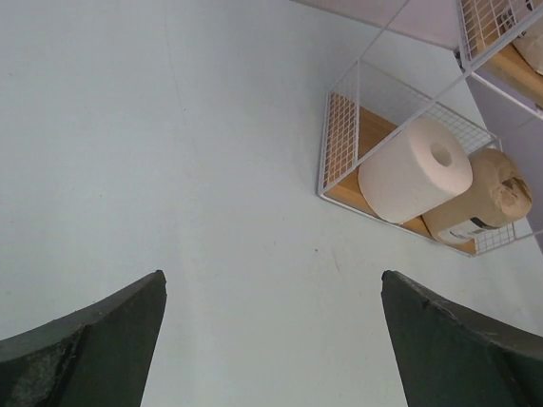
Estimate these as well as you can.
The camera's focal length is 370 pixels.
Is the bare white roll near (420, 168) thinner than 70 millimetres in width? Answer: no
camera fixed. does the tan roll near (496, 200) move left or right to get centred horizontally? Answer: left
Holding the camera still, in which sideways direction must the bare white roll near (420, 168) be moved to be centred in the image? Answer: left
